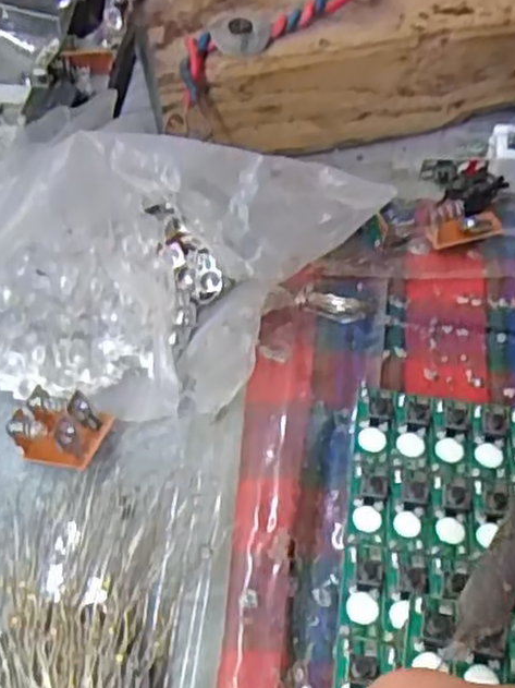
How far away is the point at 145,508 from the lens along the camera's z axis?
0.684 feet

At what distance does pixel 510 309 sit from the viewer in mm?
249

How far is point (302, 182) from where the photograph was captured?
8.84 inches

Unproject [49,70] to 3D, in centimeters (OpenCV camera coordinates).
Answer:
(-8.2, -10.5, 31.8)

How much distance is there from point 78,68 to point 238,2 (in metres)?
0.075

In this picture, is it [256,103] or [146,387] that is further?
[256,103]

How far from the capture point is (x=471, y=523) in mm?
188

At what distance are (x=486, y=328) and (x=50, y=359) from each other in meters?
0.129

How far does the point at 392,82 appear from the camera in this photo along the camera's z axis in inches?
11.22

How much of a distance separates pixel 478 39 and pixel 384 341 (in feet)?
0.369

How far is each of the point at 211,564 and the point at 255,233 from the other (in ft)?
0.286

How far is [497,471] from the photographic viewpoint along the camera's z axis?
197mm

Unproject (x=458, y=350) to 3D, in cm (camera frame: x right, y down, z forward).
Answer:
(5.8, 0.3, 24.0)

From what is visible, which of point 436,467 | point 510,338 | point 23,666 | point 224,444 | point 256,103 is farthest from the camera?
point 256,103

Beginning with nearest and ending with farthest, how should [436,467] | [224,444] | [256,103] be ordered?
[436,467], [224,444], [256,103]

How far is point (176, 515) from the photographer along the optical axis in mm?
207

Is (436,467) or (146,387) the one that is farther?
(146,387)

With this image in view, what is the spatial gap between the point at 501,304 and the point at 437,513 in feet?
0.280

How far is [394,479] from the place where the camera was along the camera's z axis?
7.65 inches

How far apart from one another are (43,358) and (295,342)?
75 millimetres

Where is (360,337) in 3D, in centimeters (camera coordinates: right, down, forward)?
(3.0, -0.1, 24.0)

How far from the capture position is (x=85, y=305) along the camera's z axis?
0.248 metres

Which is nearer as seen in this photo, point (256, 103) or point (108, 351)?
point (108, 351)
